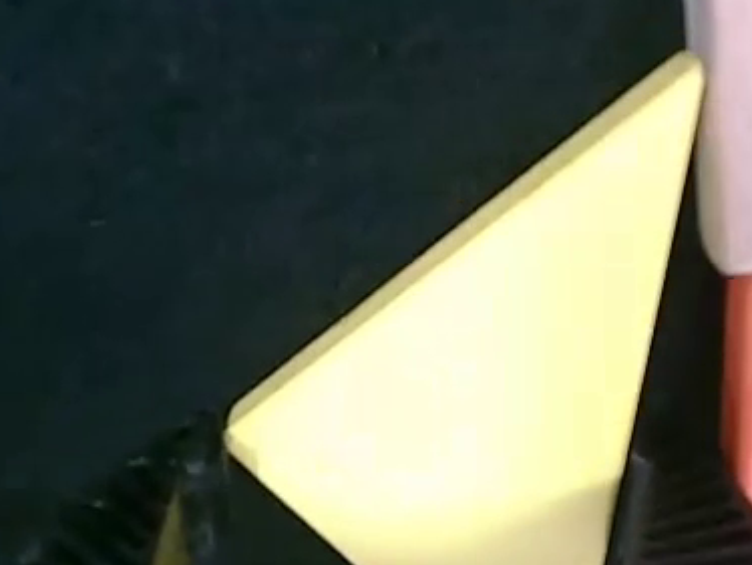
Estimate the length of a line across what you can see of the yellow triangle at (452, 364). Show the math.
Physical size ~ 3.9 cm
Endpoints: (321, 337), (636, 403)
Apparent size = sqrt((636 - 321)**2 + (403 - 337)**2) = 322 px
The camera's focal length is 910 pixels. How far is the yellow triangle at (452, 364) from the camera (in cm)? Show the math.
Depth = focal length * physical size / apparent size = 910 * 3.9 / 322 = 11.0 cm
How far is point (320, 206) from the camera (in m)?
0.100
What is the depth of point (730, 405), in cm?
10.8
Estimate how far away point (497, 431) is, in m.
0.114
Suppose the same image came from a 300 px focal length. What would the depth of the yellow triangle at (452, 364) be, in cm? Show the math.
Depth = focal length * physical size / apparent size = 300 * 3.9 / 322 = 3.6 cm
